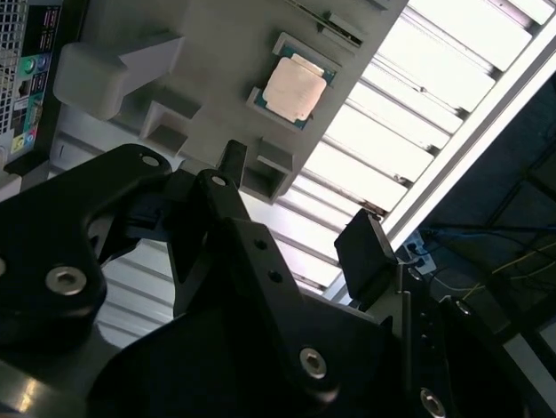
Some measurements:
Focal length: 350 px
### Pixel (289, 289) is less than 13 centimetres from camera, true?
Yes.

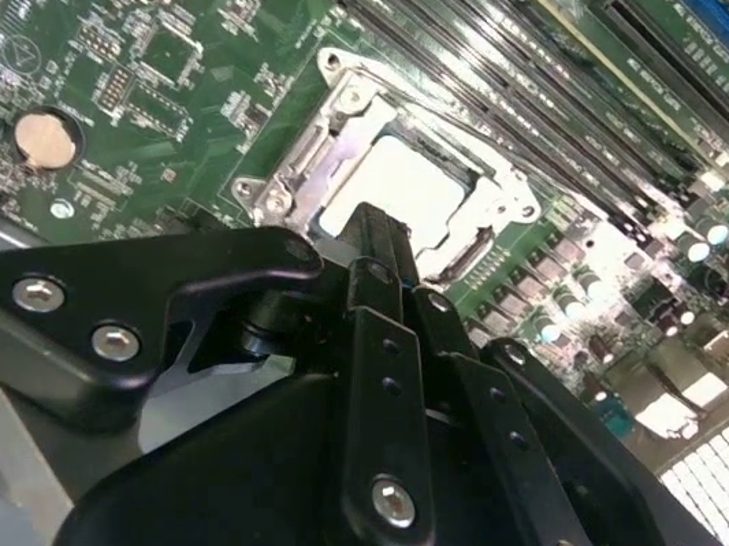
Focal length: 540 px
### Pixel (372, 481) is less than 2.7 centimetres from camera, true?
No.

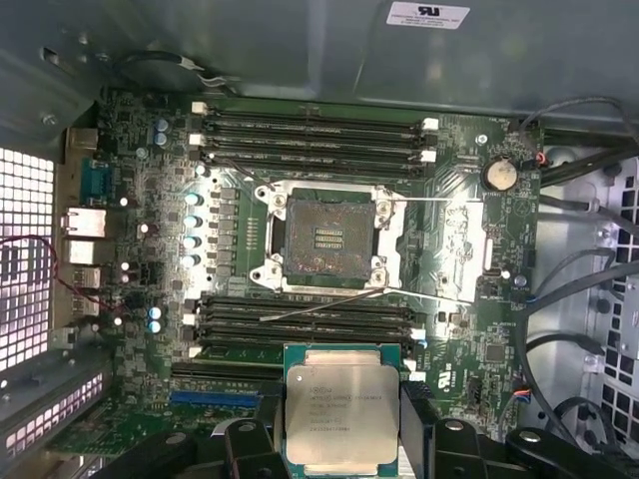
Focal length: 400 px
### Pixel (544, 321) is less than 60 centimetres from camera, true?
Yes.

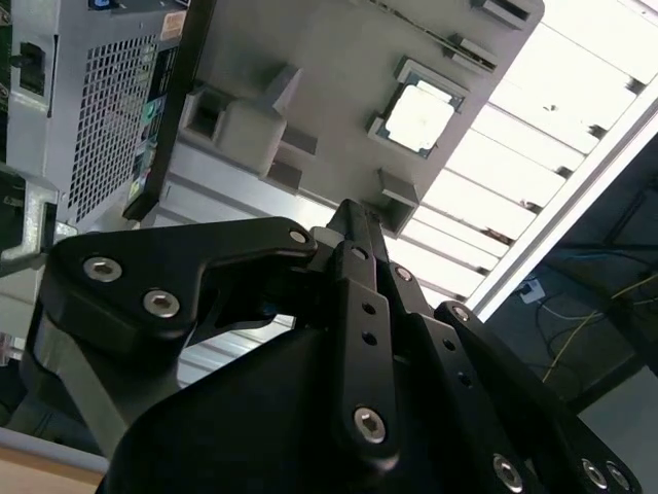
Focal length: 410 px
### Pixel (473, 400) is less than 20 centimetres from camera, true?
Yes.

